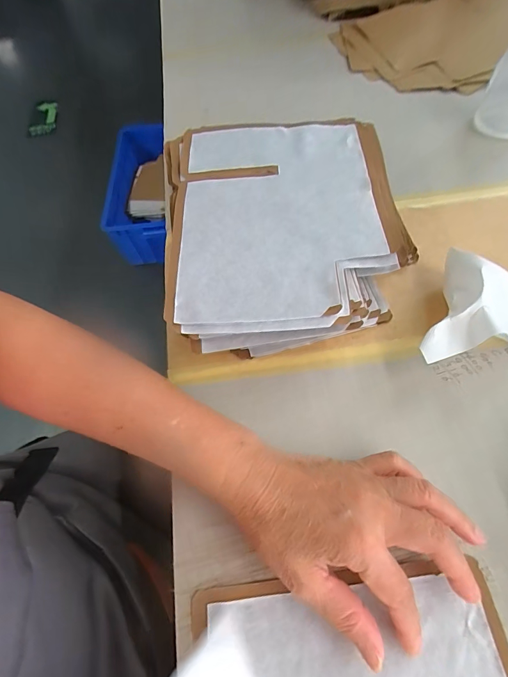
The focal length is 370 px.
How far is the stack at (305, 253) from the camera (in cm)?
36.1
